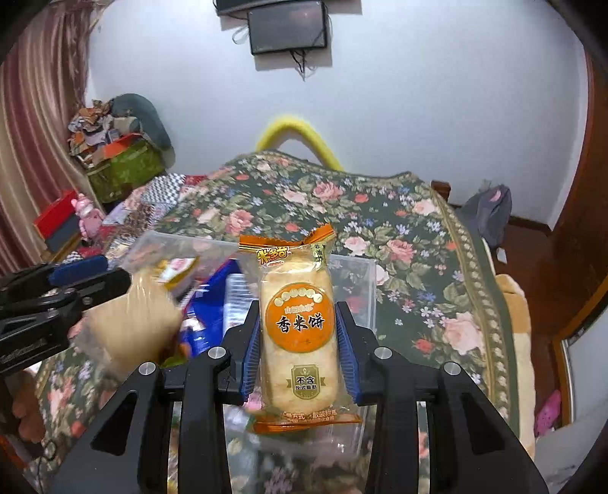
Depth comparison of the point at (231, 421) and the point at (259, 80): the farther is the point at (259, 80).
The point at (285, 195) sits 461 millimeters from the camera.
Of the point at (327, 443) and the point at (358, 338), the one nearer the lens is the point at (358, 338).
